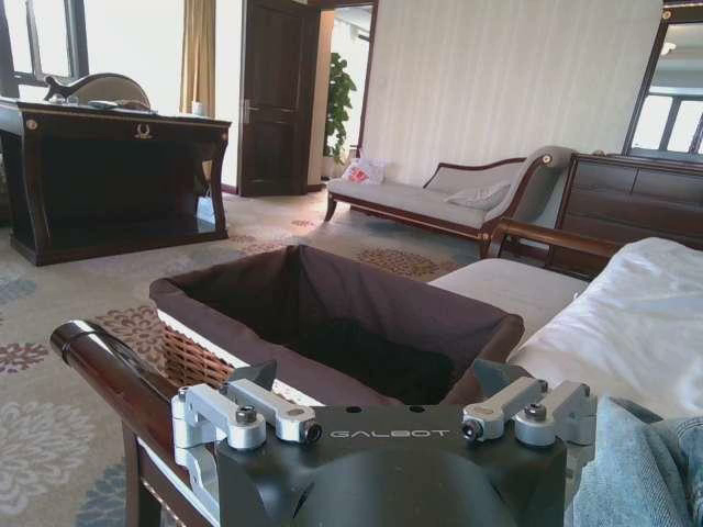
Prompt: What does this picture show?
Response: It shows a furnished, carpeted room seen from just behind a robot gripper, with a cloth-lined wicker basket in front of it.

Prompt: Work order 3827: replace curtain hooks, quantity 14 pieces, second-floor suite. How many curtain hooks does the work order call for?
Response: 14 pieces

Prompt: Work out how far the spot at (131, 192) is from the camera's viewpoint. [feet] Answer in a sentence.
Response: The spot at (131, 192) sits 9 feet from the camera.

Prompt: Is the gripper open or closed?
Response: Open

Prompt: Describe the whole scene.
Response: A gripper marked GALBOT is in the foreground, facing a wicker basket with a dark cloth lining, with white bedding and blue denim-like fabric on the right. Behind it are a dark wooden desk on a floral-patterned carpet, a pale chaise longue and a set of dark drawers below a mirror. A dark door stands open in the back wall, with a leafy green plant visible through the doorway.

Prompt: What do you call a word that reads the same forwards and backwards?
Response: A palindrome

